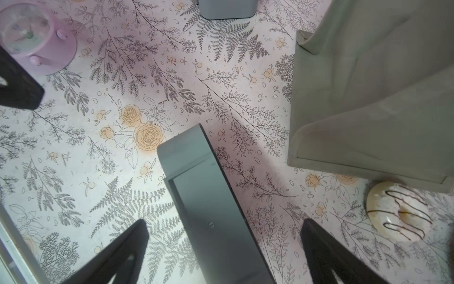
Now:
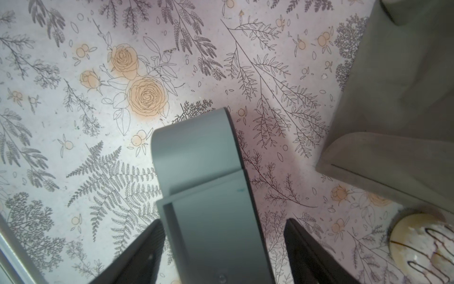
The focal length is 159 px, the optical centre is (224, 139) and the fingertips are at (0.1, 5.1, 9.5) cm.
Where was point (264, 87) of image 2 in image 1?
[234, 112]
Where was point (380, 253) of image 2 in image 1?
[365, 227]
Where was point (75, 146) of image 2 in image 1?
[96, 185]
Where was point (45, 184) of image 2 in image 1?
[72, 222]
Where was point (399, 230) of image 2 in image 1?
[369, 200]
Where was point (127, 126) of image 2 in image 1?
[135, 161]
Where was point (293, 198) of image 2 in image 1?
[276, 192]
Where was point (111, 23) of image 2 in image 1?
[120, 93]
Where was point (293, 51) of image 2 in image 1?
[248, 85]
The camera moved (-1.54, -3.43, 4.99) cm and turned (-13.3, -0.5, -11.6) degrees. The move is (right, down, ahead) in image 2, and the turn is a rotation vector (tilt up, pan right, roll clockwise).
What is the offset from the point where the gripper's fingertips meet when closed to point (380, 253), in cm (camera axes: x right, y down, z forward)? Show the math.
Same point in image 1: (365, 227)
Lens distortion: small
Without the rotation = (365, 227) rotated by (13.3, 0.5, 11.6) degrees = (337, 207)
Disparity in y = 207 - 253 = -46 px
Pixels from centre = 207 - 139 = 68 px
Depth = (focal length · move down - pixels from centre · move ahead) / disparity = (159 · (-3.43) - 68 · 4.99) / (-46) = (-545.37 - 339.32) / (-46) = -884.69 / (-46) = 19.2 cm
Right of the camera ≈ 18.9 cm
Down from the camera ≈ 12.9 cm
From the fingertips = (right, down, depth) - fingertips = (18.9, 12.9, 19.2) - (0.1, 5.1, 9.5) = (18.8, 7.8, 9.7) cm
If I closed now, would that point be between the fingertips? no
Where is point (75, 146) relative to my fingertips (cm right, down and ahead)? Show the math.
Same point in image 1: (96, 185)
Lens distortion: small, but non-square pixels can throw off triangulation
Estimated depth ≈ 16.2 cm
Right of the camera = (x - centre x) · depth / focal length = (75 - 224) · 16.2 / 159 = -15.2 cm
Down from the camera = (y - centre y) · depth / focal length = (146 - 139) · 16.2 / 159 = 0.7 cm
From the fingertips = (right, down, depth) - fingertips = (-15.2, 0.7, 16.2) - (0.1, 5.1, 9.5) = (-15.3, -4.4, 6.7) cm
If I closed now, would that point be between the fingertips? no
